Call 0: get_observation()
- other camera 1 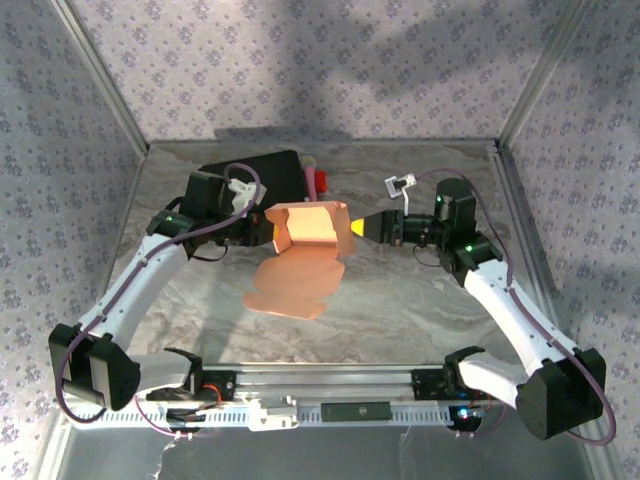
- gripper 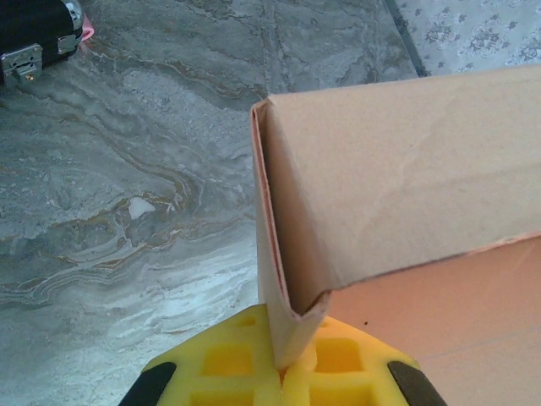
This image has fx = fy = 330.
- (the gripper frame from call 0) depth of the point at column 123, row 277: 271 mm
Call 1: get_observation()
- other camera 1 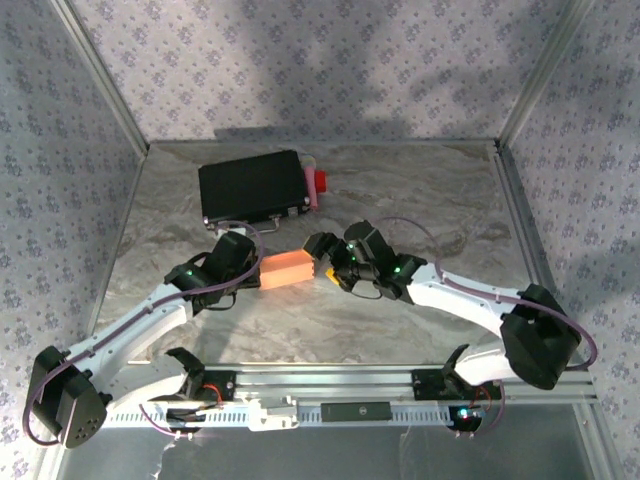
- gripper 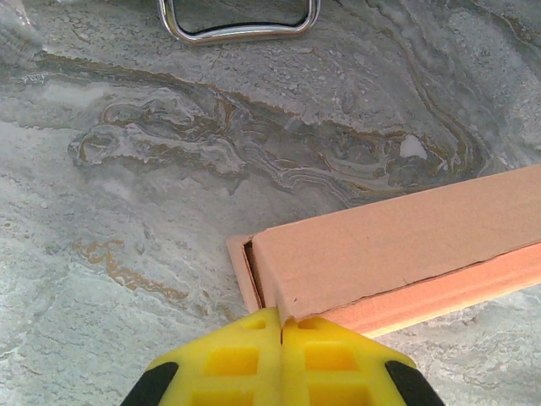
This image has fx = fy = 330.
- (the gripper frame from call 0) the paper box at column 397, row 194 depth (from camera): 51 mm
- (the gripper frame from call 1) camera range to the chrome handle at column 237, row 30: 216 mm
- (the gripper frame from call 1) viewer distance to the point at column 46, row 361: 178 mm
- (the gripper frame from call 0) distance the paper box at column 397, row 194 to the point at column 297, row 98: 26 mm
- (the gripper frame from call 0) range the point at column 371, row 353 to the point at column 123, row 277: 252 mm
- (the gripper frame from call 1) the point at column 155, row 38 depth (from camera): 216 mm
